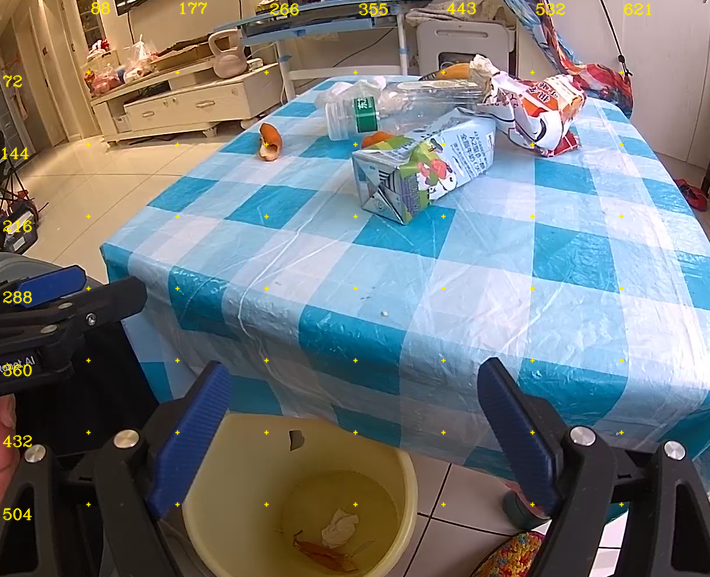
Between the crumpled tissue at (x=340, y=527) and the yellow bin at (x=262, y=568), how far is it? Close to 13.7 cm.
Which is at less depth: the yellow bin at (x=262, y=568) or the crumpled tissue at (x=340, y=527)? Closer: the yellow bin
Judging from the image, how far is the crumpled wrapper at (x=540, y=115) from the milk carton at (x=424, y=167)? About 12.7 cm apart.
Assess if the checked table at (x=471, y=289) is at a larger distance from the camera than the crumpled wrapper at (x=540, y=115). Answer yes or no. no
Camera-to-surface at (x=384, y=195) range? Roughly 21.5 cm from the viewpoint.
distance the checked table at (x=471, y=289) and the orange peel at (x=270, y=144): Estimated: 25.0 cm.
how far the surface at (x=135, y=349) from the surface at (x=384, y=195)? 24.7 cm or so.
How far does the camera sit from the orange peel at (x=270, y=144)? Roughly 32.4 cm.
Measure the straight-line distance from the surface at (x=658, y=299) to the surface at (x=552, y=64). roughly 115.5 cm
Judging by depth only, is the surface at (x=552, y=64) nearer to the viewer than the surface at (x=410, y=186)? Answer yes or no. no
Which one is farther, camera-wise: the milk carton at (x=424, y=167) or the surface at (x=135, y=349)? The surface at (x=135, y=349) is more distant.
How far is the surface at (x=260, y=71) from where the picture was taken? Estimated at 135.5 cm.
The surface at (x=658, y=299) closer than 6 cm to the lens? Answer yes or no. no
